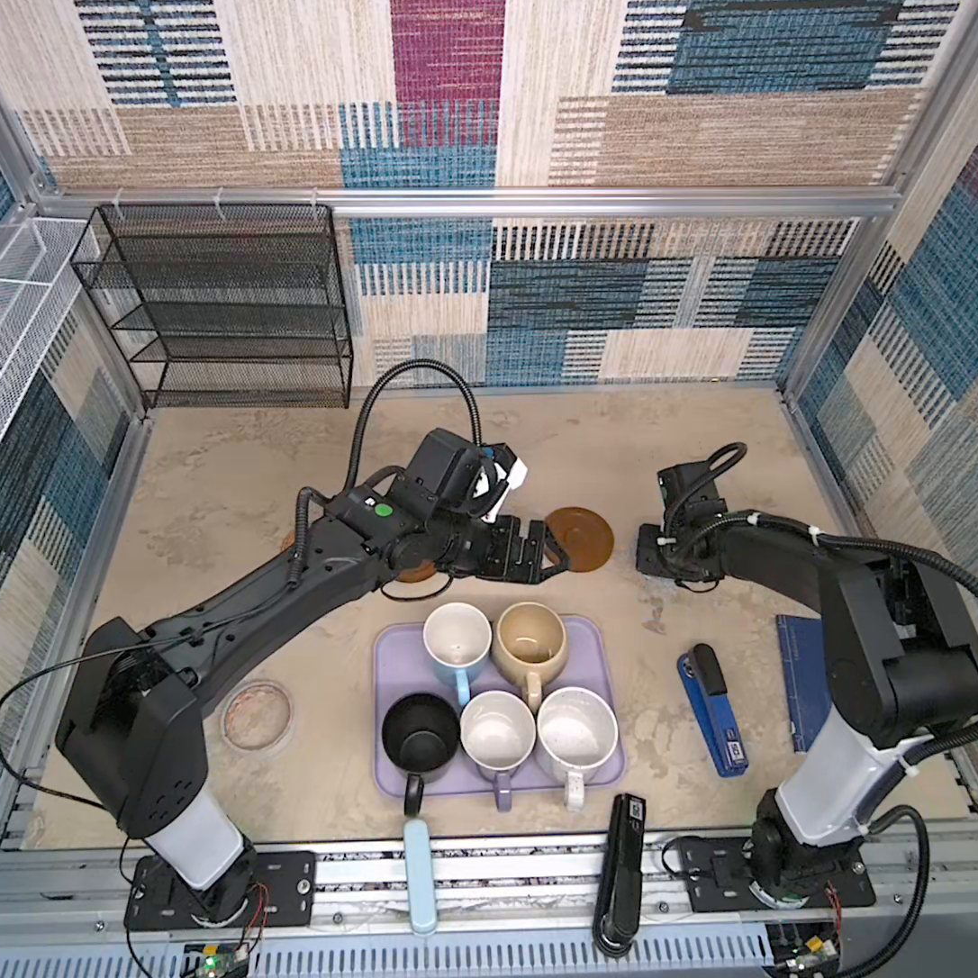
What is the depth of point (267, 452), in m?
1.152
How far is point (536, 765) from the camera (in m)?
0.801
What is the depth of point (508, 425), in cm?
117.8
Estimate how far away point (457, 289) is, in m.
1.111
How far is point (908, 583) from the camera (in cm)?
54.5
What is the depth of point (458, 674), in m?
0.806
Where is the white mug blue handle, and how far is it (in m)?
(455, 636), 0.888 m
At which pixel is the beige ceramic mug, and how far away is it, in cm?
(529, 645), 91.4 cm
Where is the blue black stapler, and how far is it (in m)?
(709, 694), 0.839 m
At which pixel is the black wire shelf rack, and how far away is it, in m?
(241, 311), 1.133 m
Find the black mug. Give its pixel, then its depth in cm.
(421, 729), 84.1 cm
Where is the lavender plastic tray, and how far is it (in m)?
(403, 664), 0.903 m
